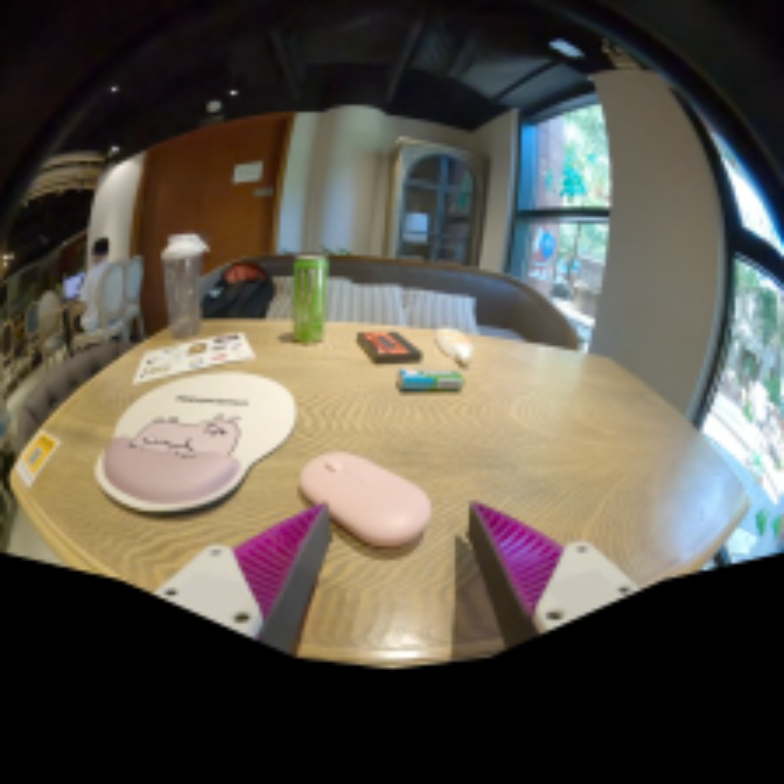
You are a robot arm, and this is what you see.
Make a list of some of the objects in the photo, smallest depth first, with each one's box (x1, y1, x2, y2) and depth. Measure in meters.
1. small white object: [532, 542, 637, 634], 0.067 m
2. small white object: [154, 546, 262, 637], 0.069 m
3. pink computer mouse: [301, 452, 430, 546], 0.196 m
4. cat mouse pad: [94, 371, 298, 511], 0.244 m
5. blue green battery: [399, 371, 466, 392], 0.382 m
6. small white object: [161, 234, 206, 262], 0.431 m
7. clear plastic bottle: [161, 234, 206, 340], 0.437 m
8. green beverage can: [294, 256, 329, 343], 0.457 m
9. small white object: [434, 329, 472, 368], 0.539 m
10. black backpack: [203, 273, 273, 318], 1.254 m
11. small white object: [231, 161, 262, 182], 2.176 m
12. glass door cabinet: [388, 140, 483, 266], 2.290 m
13. small white object: [402, 214, 430, 245], 2.335 m

